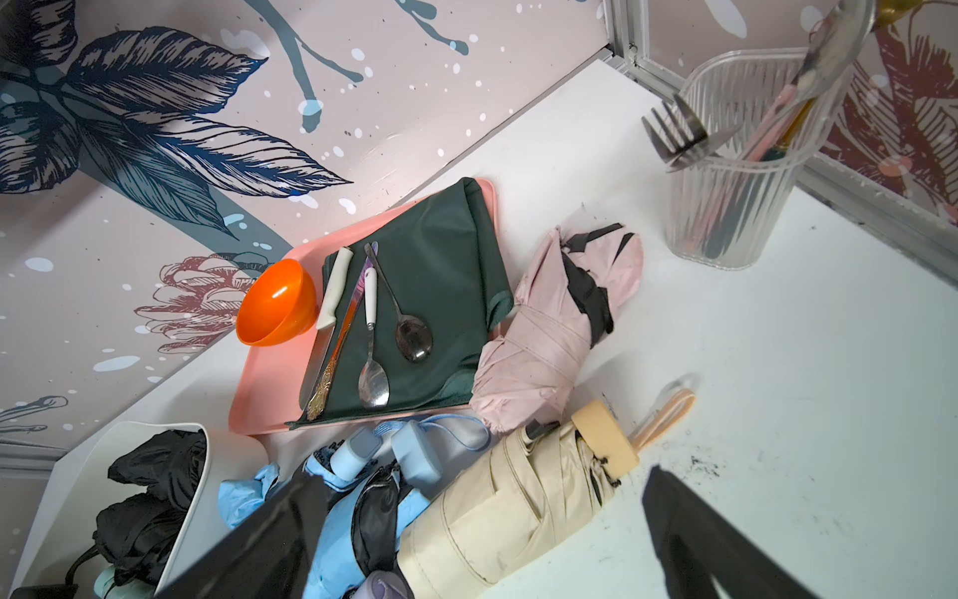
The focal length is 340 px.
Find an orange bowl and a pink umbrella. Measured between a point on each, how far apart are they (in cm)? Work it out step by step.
Orange bowl: at (277, 304), depth ≈ 45.6 cm
Pink umbrella: at (584, 273), depth ≈ 25.7 cm
Offset in the image plane ≈ 35.6 cm
Depth offset = 45.6 - 25.7 = 19.9 cm
Total distance = √(offset in the image plane² + depth offset²) = √(35.6² + 19.9²) = 40.8 cm
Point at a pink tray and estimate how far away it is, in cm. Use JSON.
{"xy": [264, 408], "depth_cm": 42.8}
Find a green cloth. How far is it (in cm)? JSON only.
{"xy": [440, 258], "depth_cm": 38.8}
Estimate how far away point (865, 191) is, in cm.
29.5
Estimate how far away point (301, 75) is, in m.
0.413
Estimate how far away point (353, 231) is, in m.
0.497
